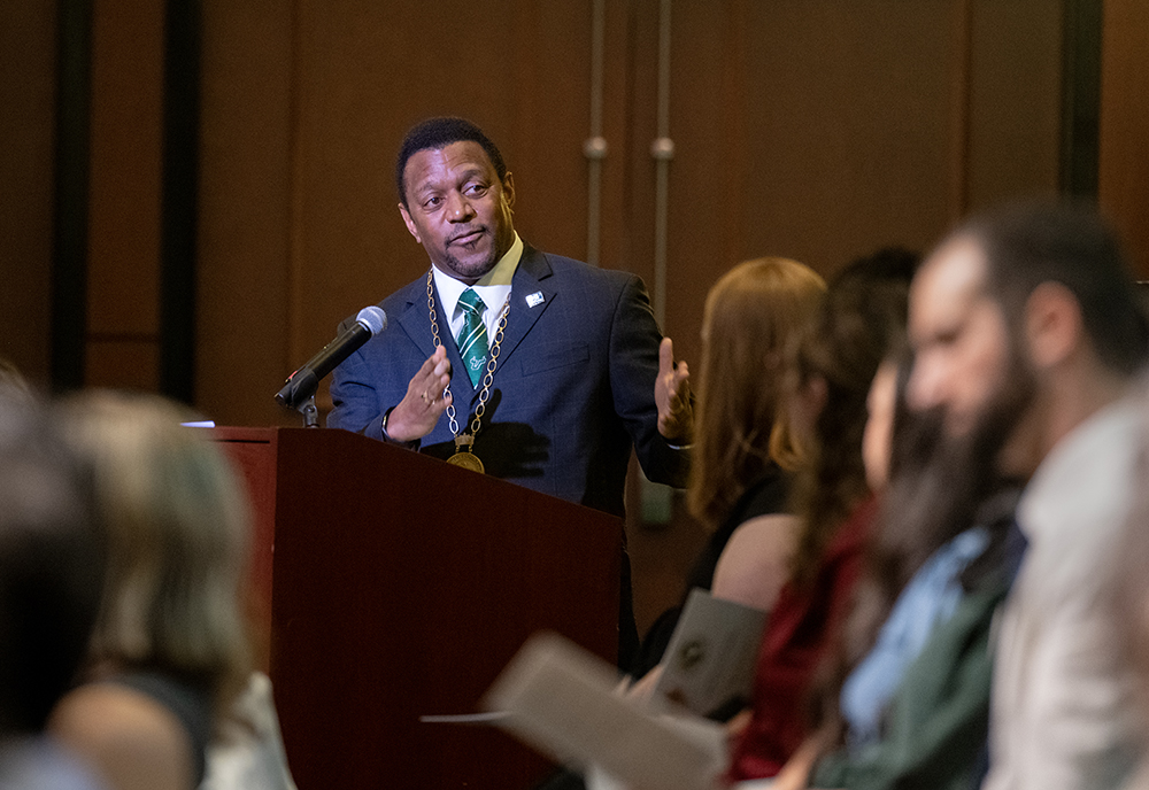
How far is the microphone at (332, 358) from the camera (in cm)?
668.3
